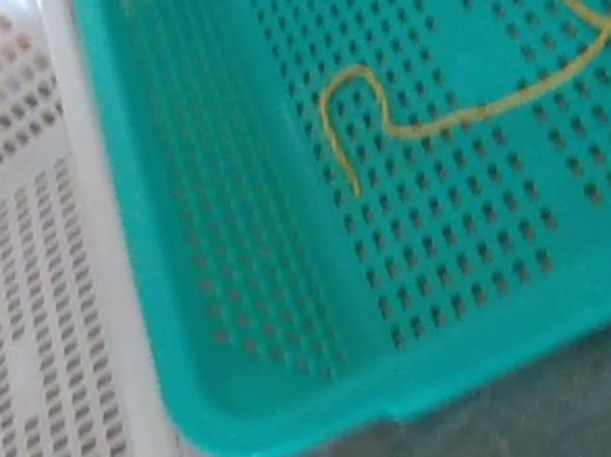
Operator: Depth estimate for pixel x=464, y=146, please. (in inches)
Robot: 13.8
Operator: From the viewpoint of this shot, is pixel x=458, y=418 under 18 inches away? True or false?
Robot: True.
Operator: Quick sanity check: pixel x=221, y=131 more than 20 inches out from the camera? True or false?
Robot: False.
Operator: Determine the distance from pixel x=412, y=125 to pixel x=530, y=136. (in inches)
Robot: 2.1
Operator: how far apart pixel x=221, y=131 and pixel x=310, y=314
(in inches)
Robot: 3.6
